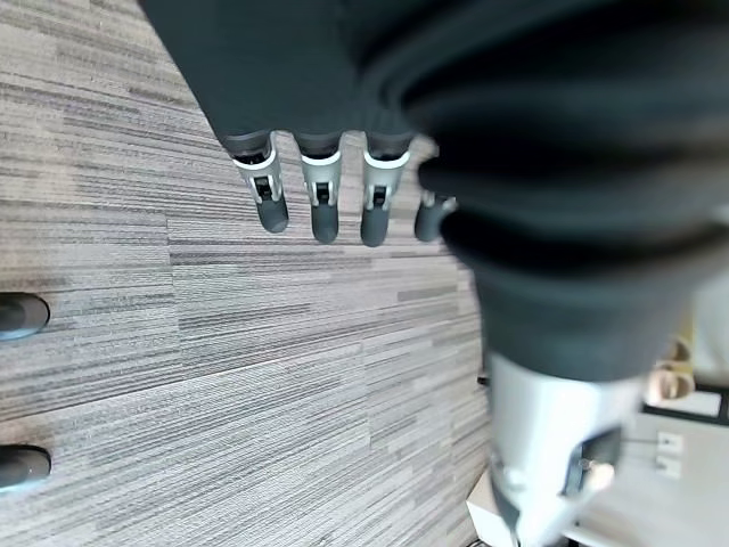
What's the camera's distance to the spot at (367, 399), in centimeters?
About 87.0 centimeters.

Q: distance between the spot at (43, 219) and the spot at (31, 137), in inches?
That's roughly 4.1 inches.

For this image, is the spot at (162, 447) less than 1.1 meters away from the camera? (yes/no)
Yes.

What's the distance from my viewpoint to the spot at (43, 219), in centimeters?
Roughly 44.8 centimeters.

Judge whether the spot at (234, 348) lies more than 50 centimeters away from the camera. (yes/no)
Yes.

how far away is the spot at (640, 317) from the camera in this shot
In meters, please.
Looks like 0.065 meters.

